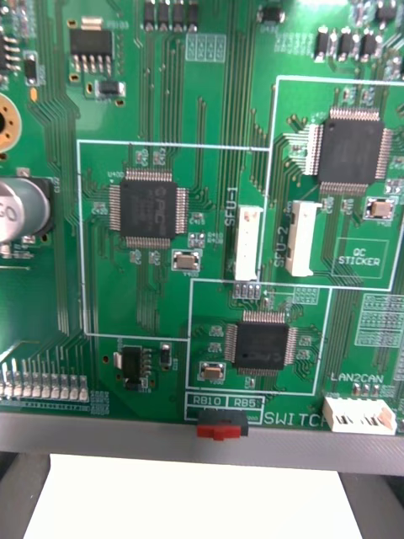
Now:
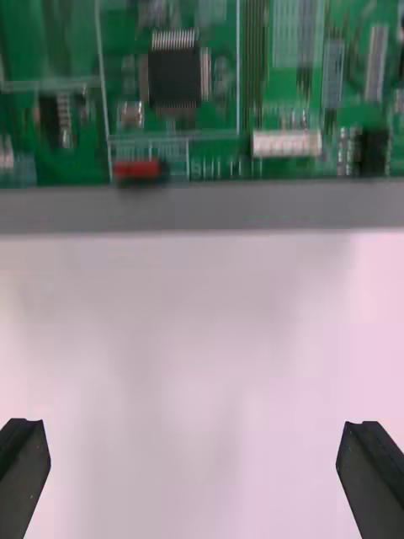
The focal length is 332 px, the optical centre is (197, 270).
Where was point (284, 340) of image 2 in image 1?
hidden
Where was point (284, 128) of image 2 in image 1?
[357, 393]
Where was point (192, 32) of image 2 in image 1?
[282, 314]
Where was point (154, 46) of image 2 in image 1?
[244, 320]
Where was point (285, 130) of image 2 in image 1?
[358, 395]
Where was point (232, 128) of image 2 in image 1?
[308, 390]
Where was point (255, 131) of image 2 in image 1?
[330, 394]
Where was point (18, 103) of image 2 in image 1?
[100, 350]
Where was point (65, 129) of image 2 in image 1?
[145, 376]
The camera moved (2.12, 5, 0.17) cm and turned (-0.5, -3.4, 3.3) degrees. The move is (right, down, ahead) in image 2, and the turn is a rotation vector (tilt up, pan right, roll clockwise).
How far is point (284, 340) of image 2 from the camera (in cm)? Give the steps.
Match in image 1: hidden, so can't triangulate
Depth ≈ 22.8 cm
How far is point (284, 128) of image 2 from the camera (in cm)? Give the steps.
Match in image 1: (357, 393)
Lens distortion: small
With the camera's turn undone = (357, 393) rotated by (0.5, 3.4, -3.3) degrees = (388, 383)
Shift in y = 383 - 128 = 255 px
Pixels from centre = 383 - 270 = 113 px
Depth = (focal length · move down - pixels from centre · move ahead) / shift = (332 · 5 - 113 · 0.17) / 255 = (1660 - 19.21) / 255 = 1640.79 / 255 = 6.4 cm
